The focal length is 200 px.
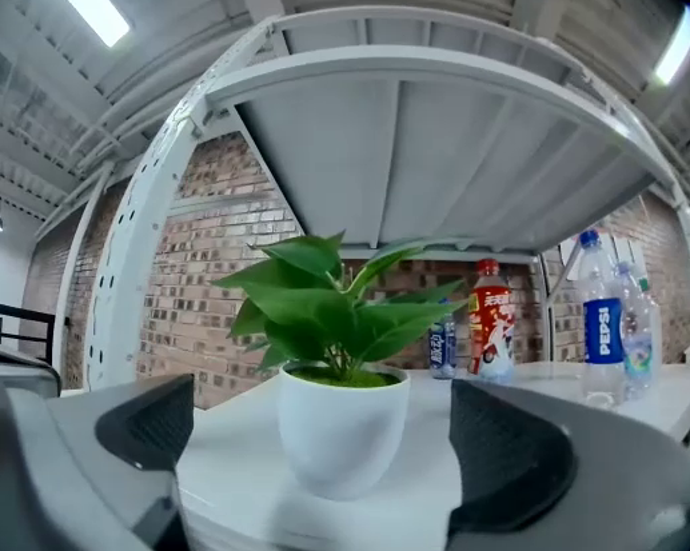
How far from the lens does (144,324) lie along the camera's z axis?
73.6 centimetres

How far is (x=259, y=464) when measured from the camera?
0.434 ft

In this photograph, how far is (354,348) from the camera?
0.13 meters

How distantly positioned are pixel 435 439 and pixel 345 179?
440mm

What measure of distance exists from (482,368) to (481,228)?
493 mm

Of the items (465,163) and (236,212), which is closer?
(465,163)

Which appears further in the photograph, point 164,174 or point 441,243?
point 441,243

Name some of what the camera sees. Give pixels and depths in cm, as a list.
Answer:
- potted plant (342, 420): 9.6 cm

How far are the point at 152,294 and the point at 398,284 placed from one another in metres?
1.20

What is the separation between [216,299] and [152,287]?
478mm

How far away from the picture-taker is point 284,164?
13.31 inches

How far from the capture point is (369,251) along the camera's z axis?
0.69 metres

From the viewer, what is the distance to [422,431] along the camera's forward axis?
21.0 centimetres

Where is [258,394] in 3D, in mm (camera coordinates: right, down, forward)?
(-170, 241, 346)

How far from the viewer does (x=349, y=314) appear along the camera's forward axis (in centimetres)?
12.6

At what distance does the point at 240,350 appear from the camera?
0.68m

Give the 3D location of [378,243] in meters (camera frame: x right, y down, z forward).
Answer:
(0.114, -0.109, 0.686)

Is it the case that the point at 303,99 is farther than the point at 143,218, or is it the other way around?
the point at 303,99
